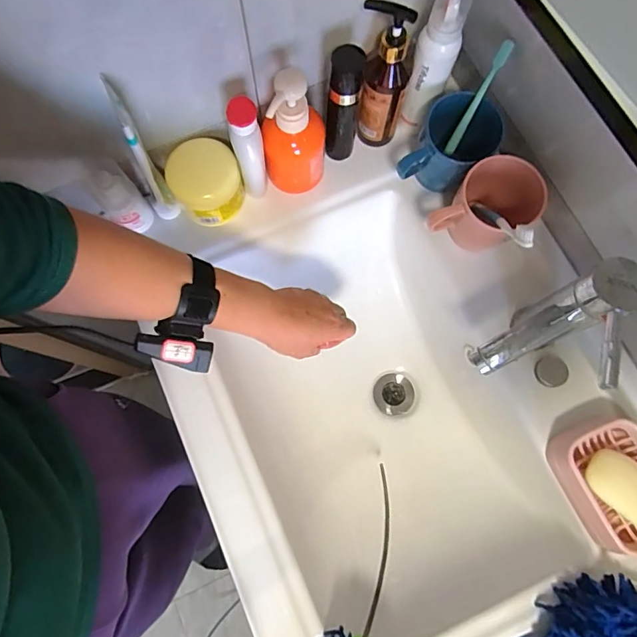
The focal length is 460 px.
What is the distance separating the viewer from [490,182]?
537mm

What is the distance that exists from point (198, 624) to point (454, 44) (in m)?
1.33

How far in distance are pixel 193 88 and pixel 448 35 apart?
0.26m

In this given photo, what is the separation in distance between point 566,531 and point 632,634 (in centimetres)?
10.7

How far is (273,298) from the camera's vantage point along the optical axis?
17.87 inches

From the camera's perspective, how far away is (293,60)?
0.49 metres

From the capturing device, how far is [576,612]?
45.5 centimetres

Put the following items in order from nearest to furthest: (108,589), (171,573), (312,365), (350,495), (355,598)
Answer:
(108,589), (355,598), (350,495), (312,365), (171,573)

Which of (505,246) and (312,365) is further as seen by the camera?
(312,365)

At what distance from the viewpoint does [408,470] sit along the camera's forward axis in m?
0.64

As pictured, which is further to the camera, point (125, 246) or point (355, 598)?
point (355, 598)

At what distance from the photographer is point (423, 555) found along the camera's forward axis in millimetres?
563

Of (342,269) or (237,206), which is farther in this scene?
(342,269)

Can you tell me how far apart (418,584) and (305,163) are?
1.641ft

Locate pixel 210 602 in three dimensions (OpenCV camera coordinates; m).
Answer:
(-0.276, 0.722, 1.181)

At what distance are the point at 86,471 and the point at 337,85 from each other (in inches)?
16.91

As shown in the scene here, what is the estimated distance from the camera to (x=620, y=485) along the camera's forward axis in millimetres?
474

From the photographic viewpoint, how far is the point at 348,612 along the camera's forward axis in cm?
49.1

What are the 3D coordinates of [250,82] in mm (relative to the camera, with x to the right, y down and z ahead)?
(-73, -250, 484)

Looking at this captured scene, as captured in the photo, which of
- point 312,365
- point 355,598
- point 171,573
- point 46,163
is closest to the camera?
point 46,163

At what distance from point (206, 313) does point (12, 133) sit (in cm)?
24.7

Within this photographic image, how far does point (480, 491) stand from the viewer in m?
0.60

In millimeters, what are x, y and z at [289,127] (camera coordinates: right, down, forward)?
(-31, -203, 489)
